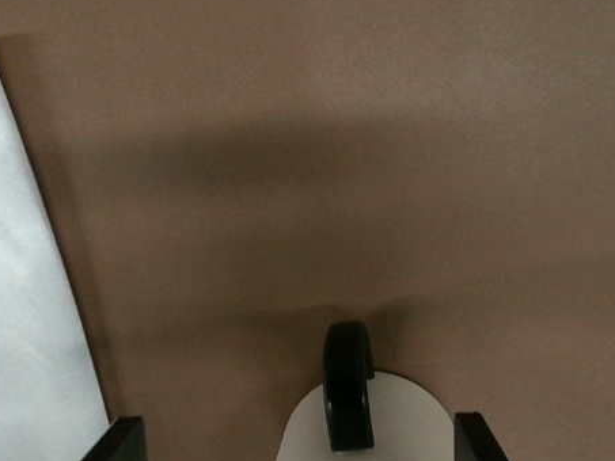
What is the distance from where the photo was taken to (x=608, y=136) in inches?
8.79

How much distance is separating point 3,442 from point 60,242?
122mm

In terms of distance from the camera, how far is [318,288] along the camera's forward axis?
254 millimetres

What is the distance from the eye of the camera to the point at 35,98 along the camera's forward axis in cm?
25.2

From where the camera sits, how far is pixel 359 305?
254mm

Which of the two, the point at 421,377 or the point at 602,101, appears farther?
the point at 421,377

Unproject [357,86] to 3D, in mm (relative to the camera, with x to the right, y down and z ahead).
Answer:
(22, -64, 233)

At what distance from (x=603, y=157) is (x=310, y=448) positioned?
17.6cm

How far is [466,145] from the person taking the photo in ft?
0.76

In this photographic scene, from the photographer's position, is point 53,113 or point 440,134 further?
point 53,113

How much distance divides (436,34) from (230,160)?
0.11m

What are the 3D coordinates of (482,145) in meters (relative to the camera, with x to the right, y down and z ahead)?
(0.078, -0.038, 0.231)

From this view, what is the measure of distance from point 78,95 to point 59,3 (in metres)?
0.04

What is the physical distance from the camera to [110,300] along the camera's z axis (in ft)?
0.88

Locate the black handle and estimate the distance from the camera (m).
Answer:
(349, 384), 0.192 m

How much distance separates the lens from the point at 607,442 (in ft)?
0.83

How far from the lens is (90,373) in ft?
0.91
